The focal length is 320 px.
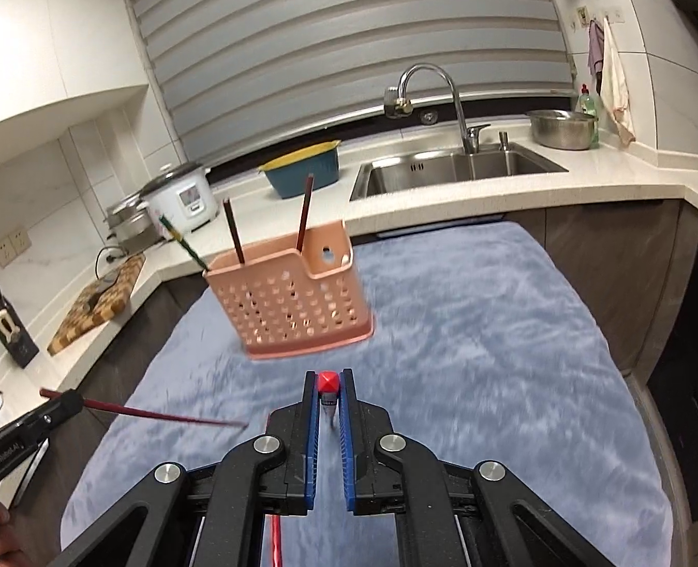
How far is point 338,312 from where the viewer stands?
39.1cm

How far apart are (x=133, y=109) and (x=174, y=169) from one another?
0.570 metres

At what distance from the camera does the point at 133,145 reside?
3.686 feet

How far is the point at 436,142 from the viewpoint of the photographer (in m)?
1.064

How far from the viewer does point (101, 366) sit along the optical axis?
22.14 inches

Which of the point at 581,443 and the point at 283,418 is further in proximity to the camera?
the point at 581,443

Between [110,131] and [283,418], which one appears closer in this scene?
[283,418]

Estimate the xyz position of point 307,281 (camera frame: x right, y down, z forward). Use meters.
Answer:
(-0.047, -0.002, 0.366)

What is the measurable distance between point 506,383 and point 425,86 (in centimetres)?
110.0

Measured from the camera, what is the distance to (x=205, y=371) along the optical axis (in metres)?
0.434

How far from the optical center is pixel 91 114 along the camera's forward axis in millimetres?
878

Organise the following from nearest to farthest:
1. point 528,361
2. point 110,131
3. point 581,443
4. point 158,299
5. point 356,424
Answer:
point 356,424
point 581,443
point 528,361
point 158,299
point 110,131

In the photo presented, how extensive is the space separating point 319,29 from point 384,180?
64.3cm

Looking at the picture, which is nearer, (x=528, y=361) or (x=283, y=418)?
(x=283, y=418)

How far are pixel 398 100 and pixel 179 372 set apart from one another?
0.853 m

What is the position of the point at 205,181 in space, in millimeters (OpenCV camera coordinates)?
(-494, -363, 1003)

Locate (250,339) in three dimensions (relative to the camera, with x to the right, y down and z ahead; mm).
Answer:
(-135, 76, 422)

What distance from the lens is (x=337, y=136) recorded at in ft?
3.843

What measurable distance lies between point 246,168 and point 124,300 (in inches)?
32.77

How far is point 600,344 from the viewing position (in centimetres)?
27.4

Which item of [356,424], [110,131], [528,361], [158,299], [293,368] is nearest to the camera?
[356,424]

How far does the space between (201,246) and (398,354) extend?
0.689 m

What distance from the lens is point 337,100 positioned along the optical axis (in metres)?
1.061
